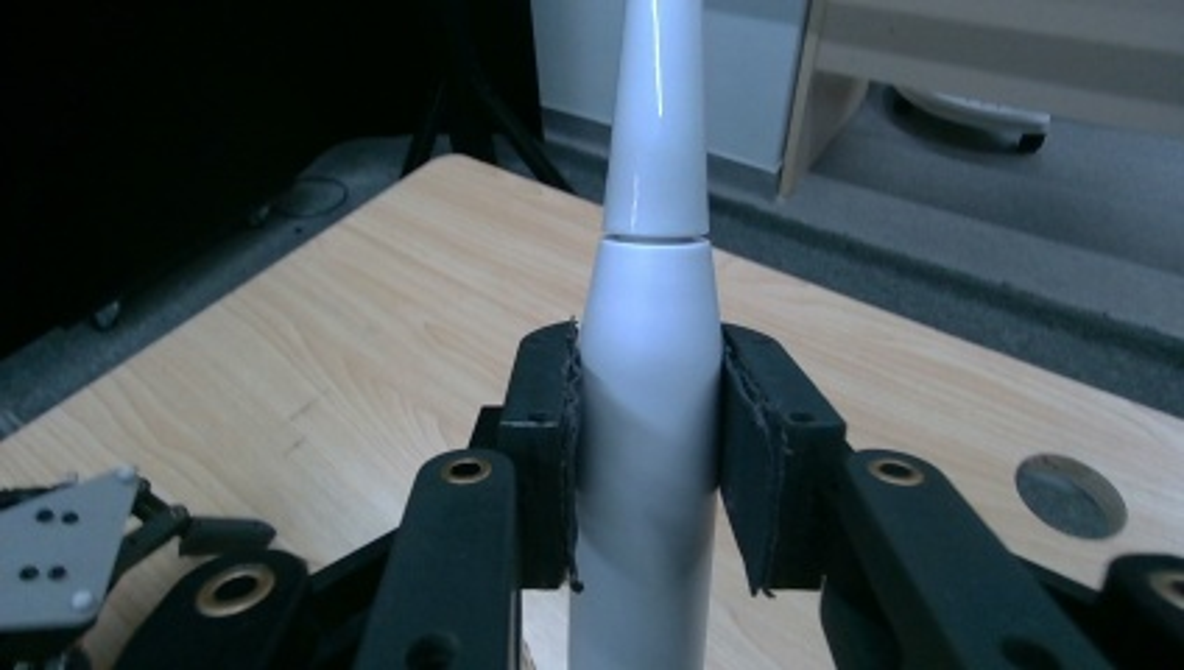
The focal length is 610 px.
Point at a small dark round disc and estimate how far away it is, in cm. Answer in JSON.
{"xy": [1068, 495], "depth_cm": 31.9}
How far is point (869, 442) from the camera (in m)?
0.347
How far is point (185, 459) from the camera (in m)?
0.371
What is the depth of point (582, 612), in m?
0.099
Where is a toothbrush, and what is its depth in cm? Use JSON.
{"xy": [646, 347], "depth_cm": 8.5}
